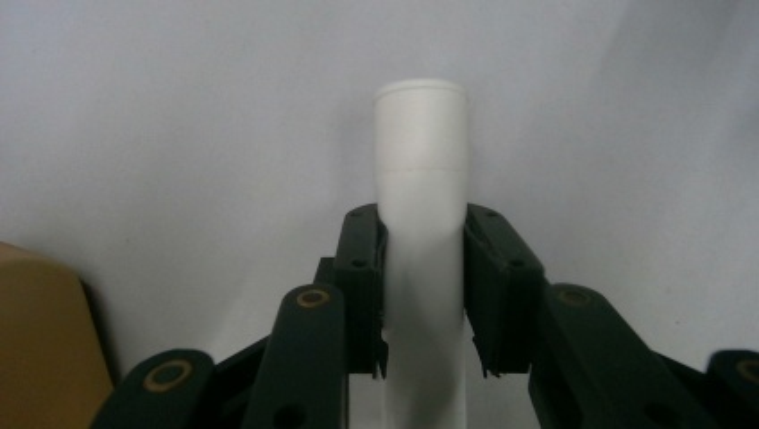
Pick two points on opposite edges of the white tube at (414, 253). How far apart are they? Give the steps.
Real span ≈ 1.6 cm
Opposite edges: (387, 253), (462, 253)
Apparent span = 462 − 387 = 75 px
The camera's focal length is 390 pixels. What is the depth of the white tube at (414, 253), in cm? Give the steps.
Distance from the camera = focal length × real span ÷ apparent span = 390 × 1.6 ÷ 75 = 8.3 cm
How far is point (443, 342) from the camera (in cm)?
8.1
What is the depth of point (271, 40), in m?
0.120
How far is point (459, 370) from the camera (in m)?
0.085
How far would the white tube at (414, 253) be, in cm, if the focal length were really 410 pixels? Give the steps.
Distance from the camera = focal length × real span ÷ apparent span = 410 × 1.6 ÷ 75 = 8.7 cm
